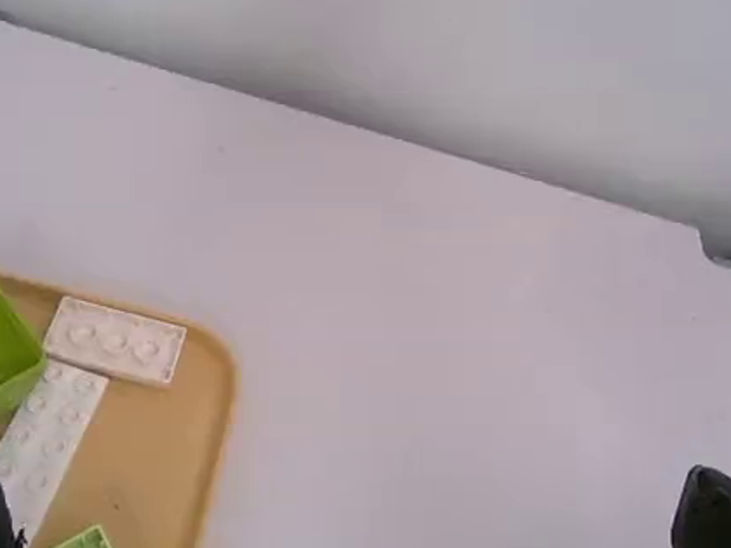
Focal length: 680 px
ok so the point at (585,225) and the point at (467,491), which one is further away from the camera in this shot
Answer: the point at (585,225)
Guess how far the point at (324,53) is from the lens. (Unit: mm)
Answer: 470 mm
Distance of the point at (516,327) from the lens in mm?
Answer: 432 mm
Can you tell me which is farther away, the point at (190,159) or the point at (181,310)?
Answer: the point at (190,159)
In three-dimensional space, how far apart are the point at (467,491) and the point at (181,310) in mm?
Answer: 182 mm
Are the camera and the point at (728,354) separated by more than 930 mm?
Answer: no
